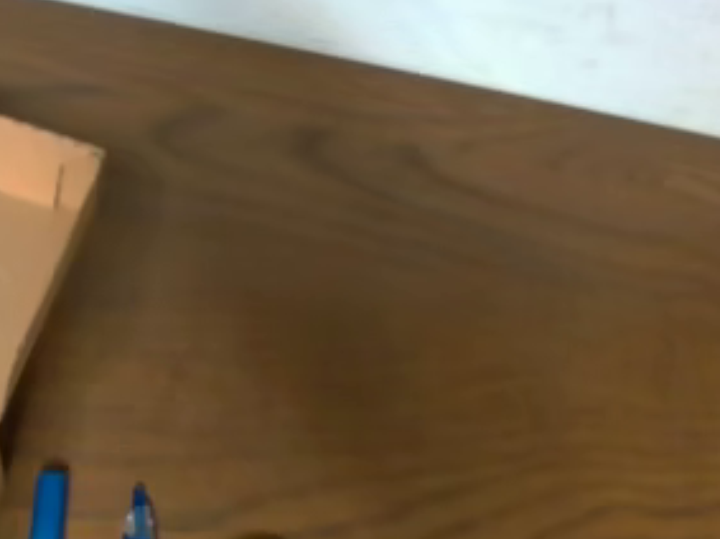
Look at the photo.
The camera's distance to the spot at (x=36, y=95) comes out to 50.9 cm.
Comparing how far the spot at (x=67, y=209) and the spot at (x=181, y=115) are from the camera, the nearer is the spot at (x=67, y=209).
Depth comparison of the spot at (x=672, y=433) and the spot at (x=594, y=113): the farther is the spot at (x=594, y=113).
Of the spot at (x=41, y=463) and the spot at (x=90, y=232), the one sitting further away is the spot at (x=90, y=232).
